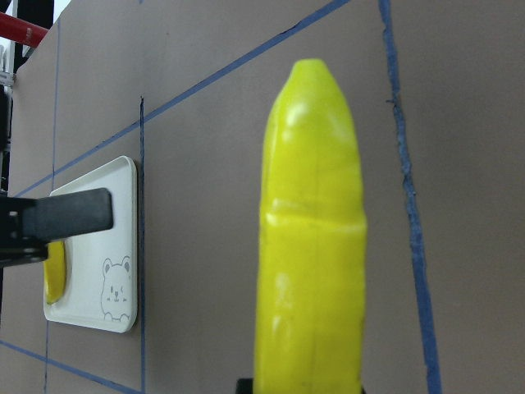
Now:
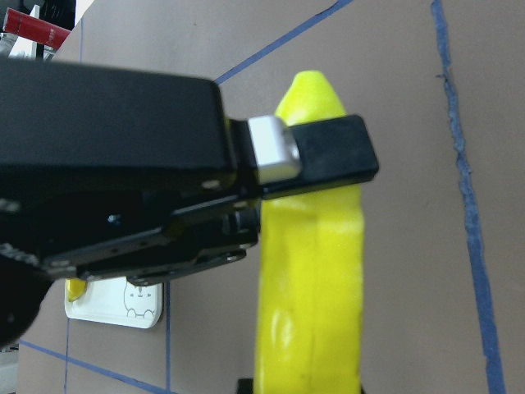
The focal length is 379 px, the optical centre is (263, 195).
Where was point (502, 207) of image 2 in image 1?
[442, 228]
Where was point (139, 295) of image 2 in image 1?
[116, 299]
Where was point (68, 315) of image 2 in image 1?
[47, 318]
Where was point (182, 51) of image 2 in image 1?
[156, 59]
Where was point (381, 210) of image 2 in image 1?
hidden
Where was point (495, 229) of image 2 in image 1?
[436, 248]
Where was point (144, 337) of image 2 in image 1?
[120, 341]
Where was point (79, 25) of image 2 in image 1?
[56, 26]
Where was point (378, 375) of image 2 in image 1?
hidden
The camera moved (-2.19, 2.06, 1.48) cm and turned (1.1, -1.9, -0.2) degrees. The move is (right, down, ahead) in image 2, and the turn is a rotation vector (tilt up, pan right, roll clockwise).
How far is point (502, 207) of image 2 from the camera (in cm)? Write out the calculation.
Match in image 1: (442, 228)
Lens distortion: small
Corrected for the turn = (442, 228) rotated by (-1.1, 1.9, 0.2) degrees = (458, 237)
Shift in x = 458 - 502 = -44 px
Pixels from centre = 458 - 263 = 195 px
Depth = (focal length · move right - pixels from centre · move ahead) / shift = (379 · (-2.19) - 195 · 1.48) / (-44) = (-830.01 - 288.6) / (-44) = -1118.61 / (-44) = 25.4 cm
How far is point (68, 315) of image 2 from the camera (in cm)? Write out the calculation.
Match in image 1: (47, 318)
Lens distortion: small
Corrected for the turn = (47, 318) rotated by (-1.1, 1.9, 0.2) degrees = (62, 323)
Shift in y = 323 - 315 = 8 px, too small to triangulate
Depth ≈ 77.2 cm
